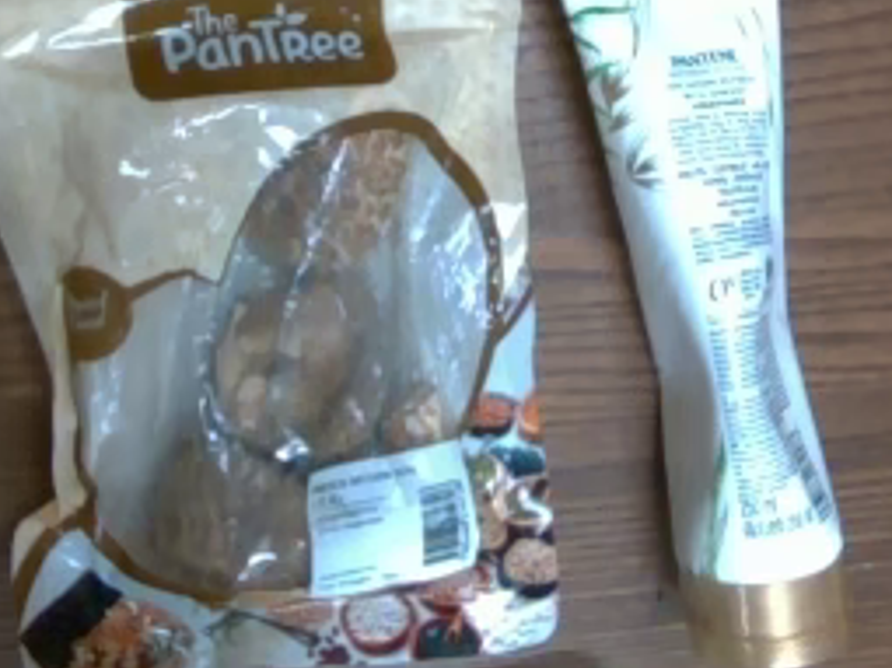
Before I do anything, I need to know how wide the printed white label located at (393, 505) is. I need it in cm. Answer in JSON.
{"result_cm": 4.6}

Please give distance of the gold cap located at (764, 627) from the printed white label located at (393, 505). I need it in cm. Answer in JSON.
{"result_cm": 10.7}

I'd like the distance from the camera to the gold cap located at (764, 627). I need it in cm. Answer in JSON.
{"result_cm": 31.1}

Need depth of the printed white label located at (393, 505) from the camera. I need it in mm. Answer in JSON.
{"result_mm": 315}

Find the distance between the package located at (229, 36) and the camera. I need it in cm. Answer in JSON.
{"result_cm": 29.6}

